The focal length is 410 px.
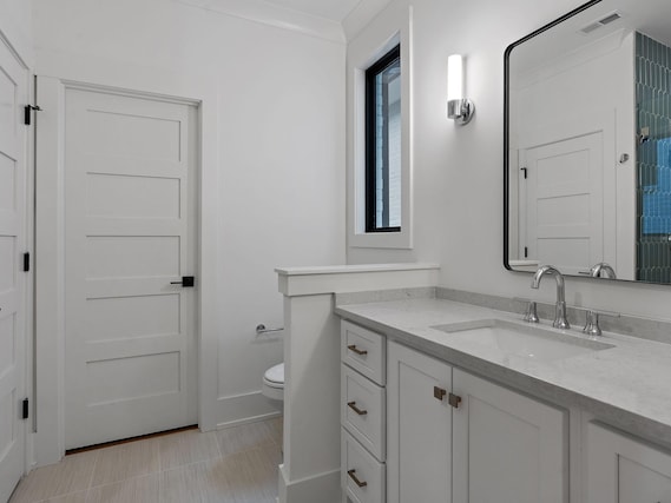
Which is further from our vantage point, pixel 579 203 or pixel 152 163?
pixel 152 163

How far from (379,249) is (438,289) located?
62cm

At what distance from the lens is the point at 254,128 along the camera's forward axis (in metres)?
2.61

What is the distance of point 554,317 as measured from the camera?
4.55 feet

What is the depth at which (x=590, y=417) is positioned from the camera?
2.54 ft

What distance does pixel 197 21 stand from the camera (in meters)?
2.45

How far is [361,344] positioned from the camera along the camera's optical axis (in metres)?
1.56

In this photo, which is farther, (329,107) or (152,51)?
(329,107)

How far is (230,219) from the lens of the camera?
254 cm

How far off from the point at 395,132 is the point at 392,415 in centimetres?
182

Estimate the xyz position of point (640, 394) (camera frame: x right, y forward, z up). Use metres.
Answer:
(0.58, 0.76, -0.27)

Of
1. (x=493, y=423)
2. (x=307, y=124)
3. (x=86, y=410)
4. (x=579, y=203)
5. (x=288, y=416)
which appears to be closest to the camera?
(x=493, y=423)

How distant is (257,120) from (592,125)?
1.91m

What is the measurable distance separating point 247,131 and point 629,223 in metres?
2.10

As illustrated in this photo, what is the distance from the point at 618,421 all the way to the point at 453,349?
42 cm

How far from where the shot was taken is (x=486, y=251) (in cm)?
173

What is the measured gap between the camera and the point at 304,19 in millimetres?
2713

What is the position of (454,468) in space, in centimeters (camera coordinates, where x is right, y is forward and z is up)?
(33, 111, -59)

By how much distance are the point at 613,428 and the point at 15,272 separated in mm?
2320

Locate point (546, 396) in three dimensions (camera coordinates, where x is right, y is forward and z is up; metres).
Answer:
(0.44, 0.84, -0.30)

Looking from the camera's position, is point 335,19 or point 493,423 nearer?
point 493,423

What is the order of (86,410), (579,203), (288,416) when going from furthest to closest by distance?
1. (86,410)
2. (288,416)
3. (579,203)

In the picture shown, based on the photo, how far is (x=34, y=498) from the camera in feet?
6.16
